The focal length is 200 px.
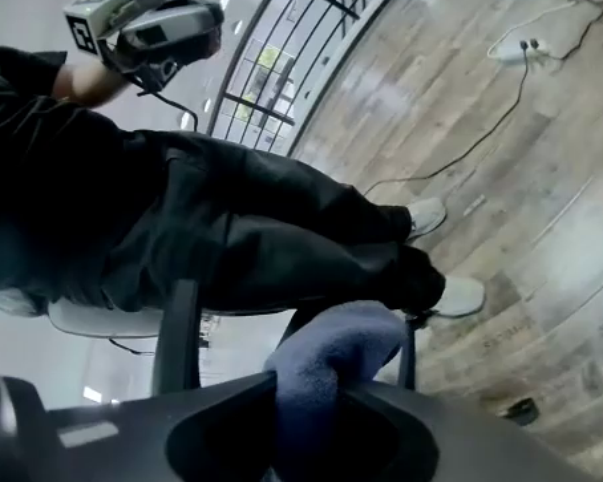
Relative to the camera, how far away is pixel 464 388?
0.349 metres

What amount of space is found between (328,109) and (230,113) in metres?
1.244

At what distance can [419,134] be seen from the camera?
0.796m

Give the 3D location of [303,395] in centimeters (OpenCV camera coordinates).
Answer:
(0.0, 6.2, 6.7)

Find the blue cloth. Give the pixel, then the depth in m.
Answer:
(328, 352), 0.081 m

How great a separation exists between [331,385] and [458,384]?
23.47 inches

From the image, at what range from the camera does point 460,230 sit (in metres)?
0.536

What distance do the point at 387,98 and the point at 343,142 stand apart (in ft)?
1.402

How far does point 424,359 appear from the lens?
18.97 inches

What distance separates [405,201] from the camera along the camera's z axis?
2.571 ft

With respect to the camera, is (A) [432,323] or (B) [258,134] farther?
(B) [258,134]

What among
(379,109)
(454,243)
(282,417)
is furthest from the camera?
(379,109)

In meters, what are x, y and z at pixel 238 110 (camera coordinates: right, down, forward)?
(-0.764, -1.610, 2.280)

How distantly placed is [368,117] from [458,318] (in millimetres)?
1263

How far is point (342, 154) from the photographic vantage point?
1373 mm

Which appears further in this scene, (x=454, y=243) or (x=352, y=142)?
(x=352, y=142)

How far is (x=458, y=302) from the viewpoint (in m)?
0.443

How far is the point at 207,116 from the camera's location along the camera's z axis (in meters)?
2.281
